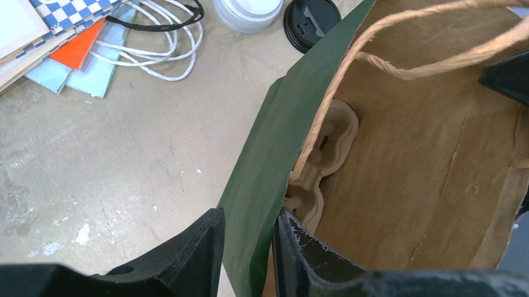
How far should the end effector advance along its axis to be level with the black lid at x=312, y=16?
[A] 16 cm
[B] 74 cm
[C] 157 cm
[D] 35 cm
D
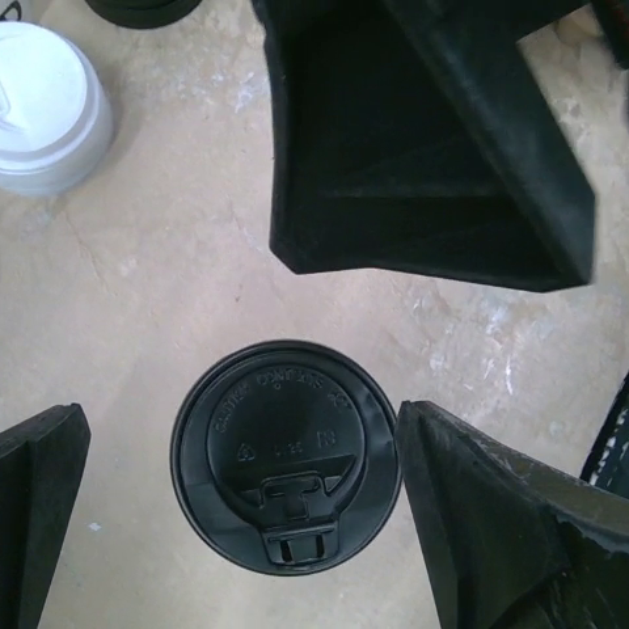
How far should the end effector advance along its axis to be level with the black lid at x=286, y=468 (centimeters)? No need to be exact.
2 cm.
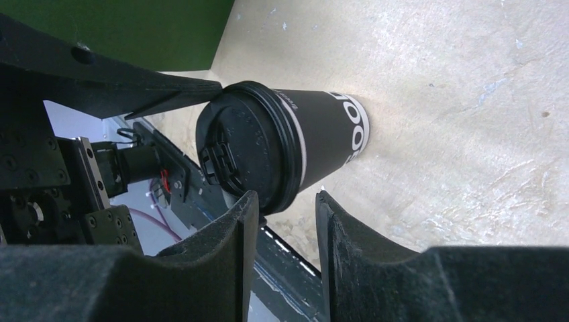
How far should the end effector advance along its axis to be level with the black cup at x=279, y=137?
[A] 6 cm
[B] 2 cm
[C] 3 cm
C
